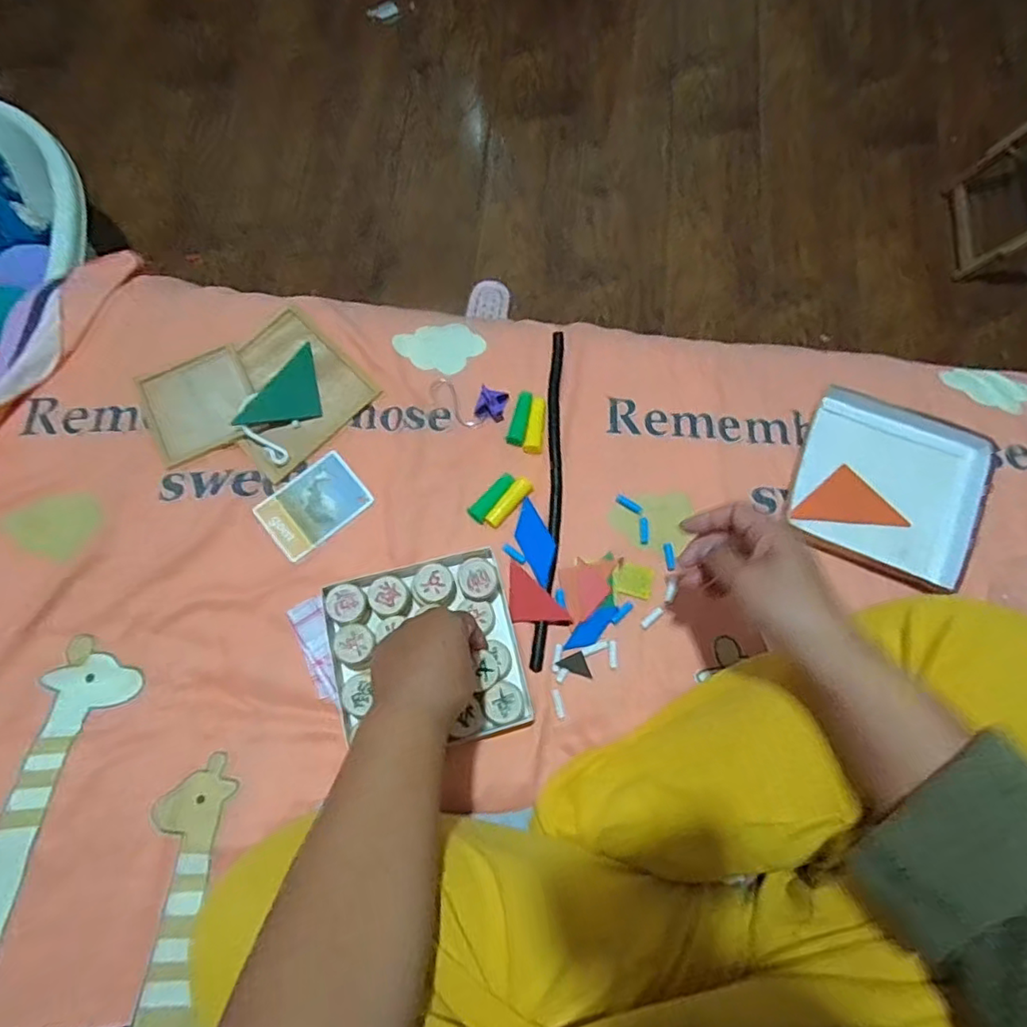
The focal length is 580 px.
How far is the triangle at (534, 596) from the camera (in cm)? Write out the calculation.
Opposite edges: (509, 563), (570, 623)
True size: about 8.1 cm
Apparent size = sqrt((570 - 509)^2 + (623 - 563)^2) = 86 px
Distance = focal length * true size / apparent size = 580 * 8.1 / 86 = 54.6 cm
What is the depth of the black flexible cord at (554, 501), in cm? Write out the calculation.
Opposite edges: (562, 331), (541, 670)
True size: about 34.0 cm
Apparent size = sqrt((562 - 541)^2 + (670 - 331)^2) = 340 px
Distance = focal length * true size / apparent size = 580 * 34.0 / 340 = 58.0 cm
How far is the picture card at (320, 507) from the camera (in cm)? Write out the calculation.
Opposite edges: (271, 539), (356, 474)
True size: about 10.6 cm
Apparent size = sqrt((356 - 271)^2 + (539 - 474)^2) = 107 px
Distance = focal length * true size / apparent size = 580 * 10.6 / 107 = 57.5 cm
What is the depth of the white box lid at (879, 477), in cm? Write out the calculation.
Opposite edges: (798, 460), (981, 520)
True size: about 19.1 cm
Apparent size = sqrt((981 - 798)^2 + (520 - 460)^2) = 193 px
Distance = focal length * true size / apparent size = 580 * 19.1 / 193 = 57.4 cm
